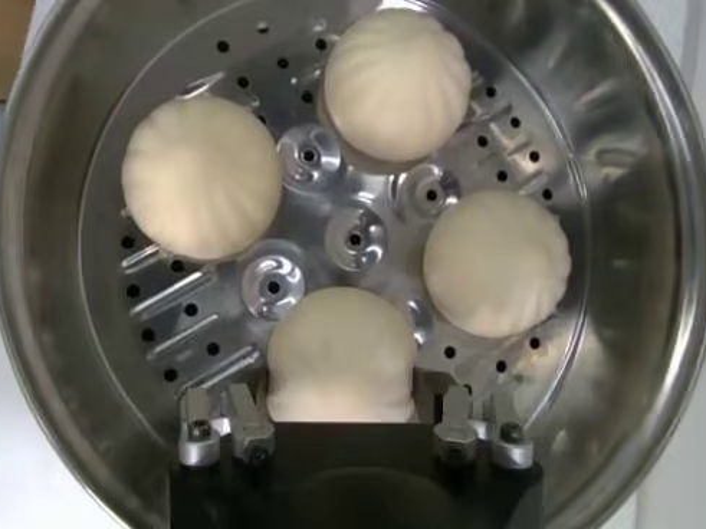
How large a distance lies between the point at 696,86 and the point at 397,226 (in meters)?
0.40

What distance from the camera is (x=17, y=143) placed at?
6.36 inches

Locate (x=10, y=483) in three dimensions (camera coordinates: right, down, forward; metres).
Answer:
(-0.257, 0.164, 0.334)

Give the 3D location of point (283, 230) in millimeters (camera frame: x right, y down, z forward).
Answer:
(-37, -18, 252)

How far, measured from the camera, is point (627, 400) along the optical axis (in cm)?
20.4

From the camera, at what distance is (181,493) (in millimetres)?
125

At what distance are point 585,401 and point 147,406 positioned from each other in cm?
20.2

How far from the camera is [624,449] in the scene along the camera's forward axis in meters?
0.20

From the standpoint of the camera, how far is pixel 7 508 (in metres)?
0.33

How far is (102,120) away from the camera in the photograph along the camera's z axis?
21.6 centimetres

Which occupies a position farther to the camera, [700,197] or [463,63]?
[463,63]

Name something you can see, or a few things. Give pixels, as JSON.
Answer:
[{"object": "baozi", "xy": [341, 352]}]

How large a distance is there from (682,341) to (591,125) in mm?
110

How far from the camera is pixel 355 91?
23.1 cm

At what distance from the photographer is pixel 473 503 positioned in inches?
5.11

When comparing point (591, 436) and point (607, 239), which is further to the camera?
point (607, 239)

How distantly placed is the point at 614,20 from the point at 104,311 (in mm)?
266
